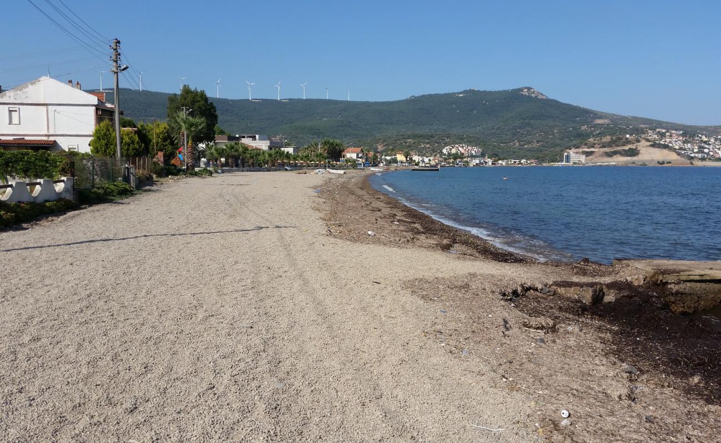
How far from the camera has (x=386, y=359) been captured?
6555mm

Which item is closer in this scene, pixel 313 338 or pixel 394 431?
pixel 394 431

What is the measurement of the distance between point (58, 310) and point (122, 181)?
23.6 m

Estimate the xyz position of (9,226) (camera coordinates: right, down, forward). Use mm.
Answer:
(-9458, 127, 14898)

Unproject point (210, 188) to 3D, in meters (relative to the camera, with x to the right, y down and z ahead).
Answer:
(-10.00, -2.20, 36.91)

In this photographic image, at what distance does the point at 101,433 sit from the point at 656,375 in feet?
20.6

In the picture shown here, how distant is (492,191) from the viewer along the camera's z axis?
59.9 m

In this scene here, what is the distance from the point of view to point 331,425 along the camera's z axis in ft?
16.1

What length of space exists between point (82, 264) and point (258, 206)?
14468 millimetres

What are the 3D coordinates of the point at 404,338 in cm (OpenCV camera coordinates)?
(58, 155, 736)

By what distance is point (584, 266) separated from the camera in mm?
14719

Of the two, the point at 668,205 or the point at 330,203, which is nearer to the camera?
the point at 330,203

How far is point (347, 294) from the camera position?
9445 millimetres

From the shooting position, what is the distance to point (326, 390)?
219 inches

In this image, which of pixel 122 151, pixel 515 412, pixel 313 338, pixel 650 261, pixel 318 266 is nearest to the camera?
pixel 515 412

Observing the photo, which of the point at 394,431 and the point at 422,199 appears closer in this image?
the point at 394,431

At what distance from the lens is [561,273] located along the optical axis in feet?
43.6

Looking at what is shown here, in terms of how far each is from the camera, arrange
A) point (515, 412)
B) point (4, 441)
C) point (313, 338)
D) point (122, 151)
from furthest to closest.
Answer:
point (122, 151) → point (313, 338) → point (515, 412) → point (4, 441)

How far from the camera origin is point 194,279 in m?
9.82

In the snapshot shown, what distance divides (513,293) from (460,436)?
238 inches

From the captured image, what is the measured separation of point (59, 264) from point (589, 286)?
34.3ft

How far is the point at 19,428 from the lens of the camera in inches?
175

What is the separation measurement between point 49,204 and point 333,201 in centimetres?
1735
